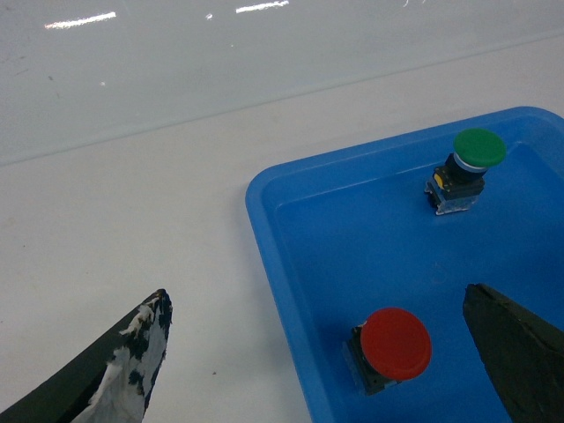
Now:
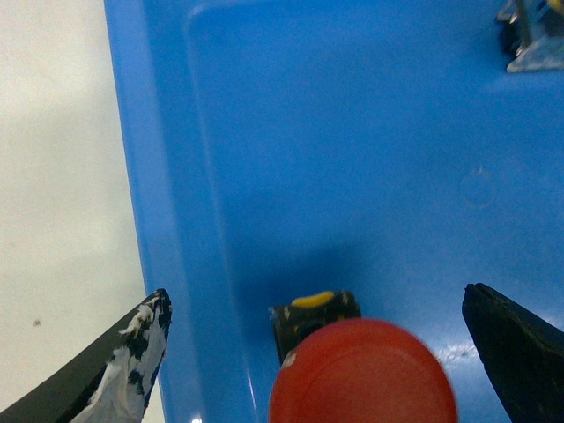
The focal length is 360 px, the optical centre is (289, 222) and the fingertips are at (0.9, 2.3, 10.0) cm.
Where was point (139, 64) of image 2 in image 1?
[264, 227]
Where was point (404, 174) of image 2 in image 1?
[397, 271]
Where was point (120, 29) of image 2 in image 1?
[253, 214]
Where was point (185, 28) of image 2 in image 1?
[275, 214]
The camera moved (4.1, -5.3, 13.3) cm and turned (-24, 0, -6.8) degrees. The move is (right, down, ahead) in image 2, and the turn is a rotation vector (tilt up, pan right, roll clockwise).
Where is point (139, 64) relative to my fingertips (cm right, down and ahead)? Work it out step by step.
Match in image 1: (264, 227)
Lens distortion: small
Corrected for the turn = (264, 227) rotated by (24, 0, 6.8) degrees = (271, 65)
Parallax in x = 271 - 139 = 132 px
Pixels from centre = 271 - 289 = -18 px
Depth = (focal length × move right - pixels from centre × move ahead) / parallax = (360 × 4.1 - (-18) × 13.3) / 132 = (1476 - (-239.4)) / 132 = 1715.4 / 132 = 13.0 cm
Right of the camera = (x - centre x) × depth / focal length = (139 - 289) × 13.0 / 360 = -5.4 cm
Down from the camera = (y - centre y) × depth / focal length = (64 - 222) × 13.0 / 360 = -5.7 cm
From the fingertips = (right, down, depth) - fingertips = (-5.4, -5.7, 13.0) - (0.9, 2.3, 10.0) = (-6.3, -8.0, 3.0) cm
If I closed now, would that point be between the fingertips? no
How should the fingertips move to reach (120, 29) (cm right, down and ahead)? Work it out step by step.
Match in image 1: (253, 214)
Lens distortion: small
Corrected for the turn = (253, 214) rotated by (24, 0, 6.8) degrees = (260, 47)
Parallax in x = 260 - 120 = 140 px
Pixels from centre = 260 - 289 = -29 px
Depth = (focal length × move right - pixels from centre × move ahead) / parallax = (360 × 4.1 - (-29) × 13.3) / 140 = (1476 - (-385.7)) / 140 = 1861.7 / 140 = 13.3 cm
Right of the camera ≈ -6.4 cm
Down from the camera ≈ -7.2 cm
From the fingertips = (right, down, depth) - fingertips = (-6.4, -7.2, 13.3) - (0.9, 2.3, 10.0) = (-7.3, -9.5, 3.3) cm
If I closed now, would that point be between the fingertips? no
